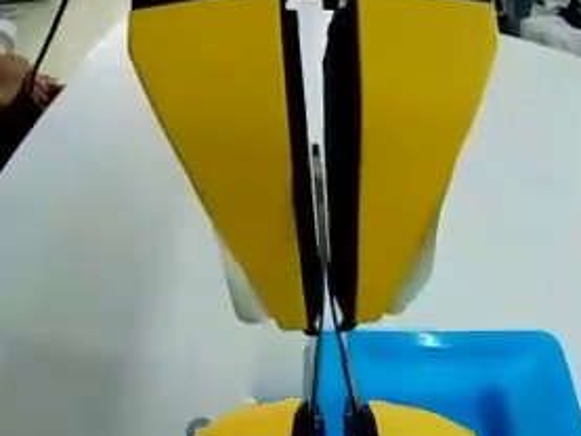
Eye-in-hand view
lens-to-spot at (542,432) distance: 17.5 cm
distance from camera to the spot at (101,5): 247.5 cm
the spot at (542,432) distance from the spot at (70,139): 38.3 cm
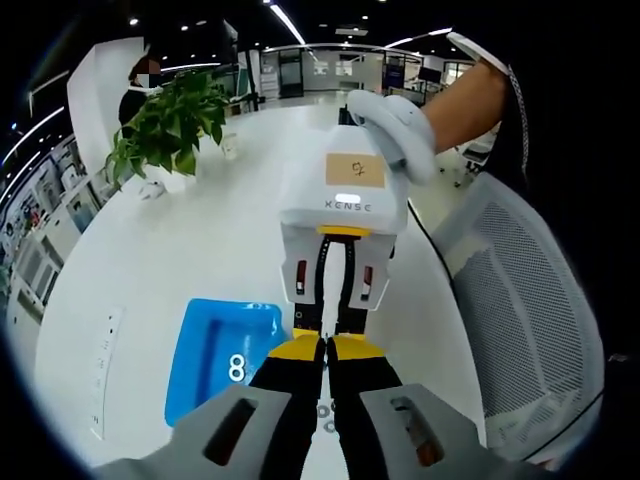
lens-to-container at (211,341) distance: 23.0 cm
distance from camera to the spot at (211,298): 28.1 cm
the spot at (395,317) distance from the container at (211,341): 24.7 cm
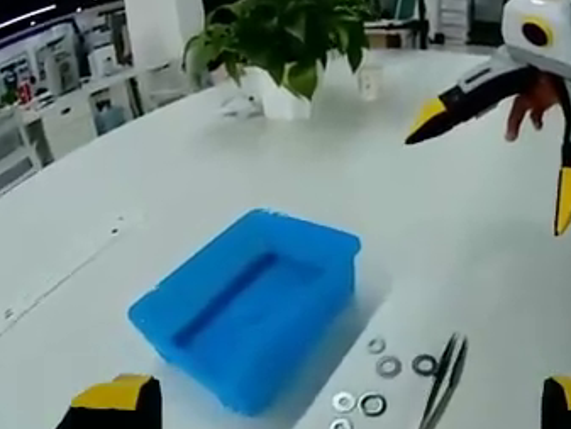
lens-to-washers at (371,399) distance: 21.9 cm
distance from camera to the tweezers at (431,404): 20.4 cm
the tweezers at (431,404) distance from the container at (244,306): 17.9 cm
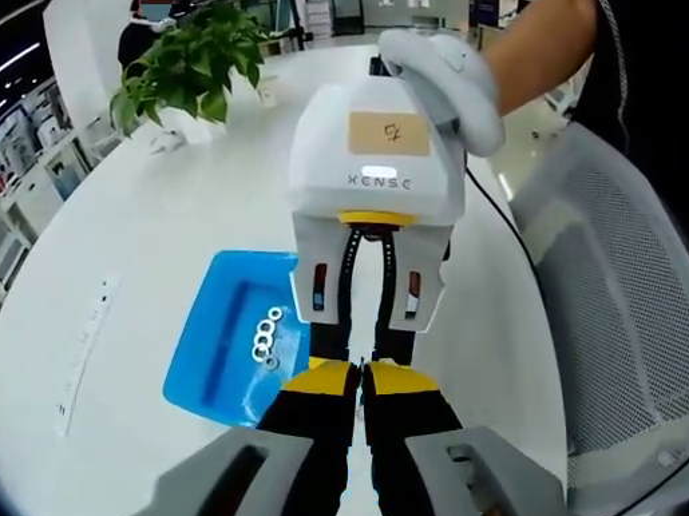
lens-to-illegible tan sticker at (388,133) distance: 8.3 cm
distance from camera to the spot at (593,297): 21.9 cm
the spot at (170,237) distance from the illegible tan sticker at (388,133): 42.1 cm
